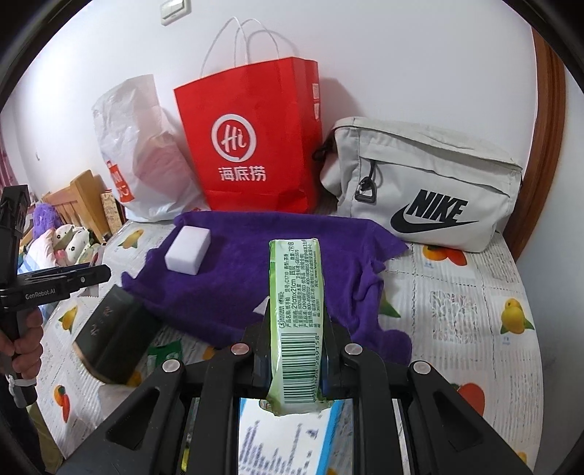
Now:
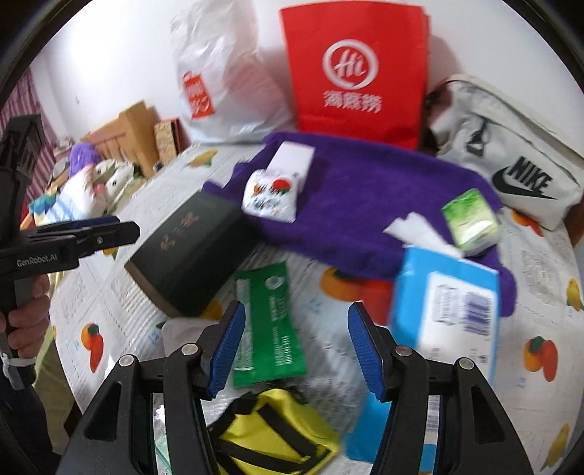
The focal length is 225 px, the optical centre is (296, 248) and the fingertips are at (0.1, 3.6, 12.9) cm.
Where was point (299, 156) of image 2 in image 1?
[193, 241]
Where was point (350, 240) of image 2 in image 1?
[216, 325]
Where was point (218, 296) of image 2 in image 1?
[138, 367]
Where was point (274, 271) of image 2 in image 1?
[173, 348]
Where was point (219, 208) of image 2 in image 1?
[126, 301]
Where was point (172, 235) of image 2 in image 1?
[98, 324]
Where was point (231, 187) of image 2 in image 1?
[141, 277]
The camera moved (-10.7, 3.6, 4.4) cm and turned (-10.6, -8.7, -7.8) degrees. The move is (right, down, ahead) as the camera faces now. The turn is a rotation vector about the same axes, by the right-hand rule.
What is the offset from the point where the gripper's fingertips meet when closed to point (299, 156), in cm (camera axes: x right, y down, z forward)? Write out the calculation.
Same point in image 1: (193, 241)
Lens distortion: too large to triangulate
Estimated depth ≈ 29.4 cm
Right of the camera ≈ 0.4 cm
Down from the camera ≈ -12.7 cm
Offset = (right, down, depth) - fingertips = (0.4, -12.7, 29.4) - (0.1, 3.6, 12.9) = (0.3, -16.3, 16.5) cm
Between the fingers? no
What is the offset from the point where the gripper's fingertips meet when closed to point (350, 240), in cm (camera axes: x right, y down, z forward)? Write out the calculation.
Same point in image 1: (216, 325)
Lens distortion: too large to triangulate
Estimated depth ≈ 19.5 cm
Right of the camera = (x - centre x) * depth / focal length = (350 - 296) * 19.5 / 225 = 4.7 cm
Down from the camera = (y - centre y) * depth / focal length = (240 - 248) * 19.5 / 225 = -0.7 cm
Offset = (right, down, depth) - fingertips = (4.7, -0.7, 19.5) - (0.1, 3.6, 12.9) = (4.6, -4.3, 6.6) cm
Between the fingers? no
